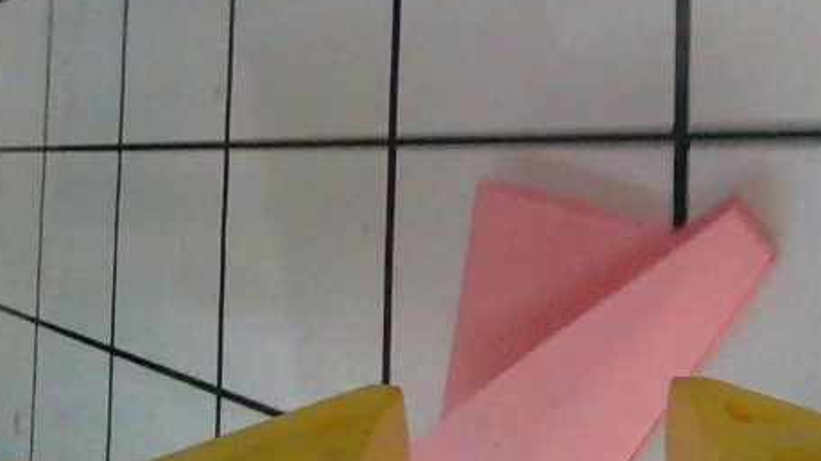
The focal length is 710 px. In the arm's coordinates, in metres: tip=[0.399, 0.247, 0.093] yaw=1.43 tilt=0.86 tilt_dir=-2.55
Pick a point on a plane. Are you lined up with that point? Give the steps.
Plane: at (572, 384)
Going straight down, the gripper lands at: (753, 348)
Error right in the picture ≈ -0.047 m
Error up in the picture ≈ -0.012 m
Picture right, in the arm's axes = (cos(yaw), sin(yaw)) = (cos(1.43), sin(1.43)) = (0.140, 0.990)
Picture up, in the arm's axes = (-sin(yaw), cos(yaw)) = (-0.990, 0.140)
Move = error right · picture right + error up · picture up = -0.047 · (0.140, 0.990) + (-0.012) · (-0.990, 0.140) = (0.005, -0.048) m
Target = tip + move = (0.399, 0.247) + (0.005, -0.048) = (0.404, 0.199) m
Length of the move = √(0.005² + (-0.048)²) = 0.048 m
Lined up (within 0.02 m)? 0.048 ≥ 0.02, so no
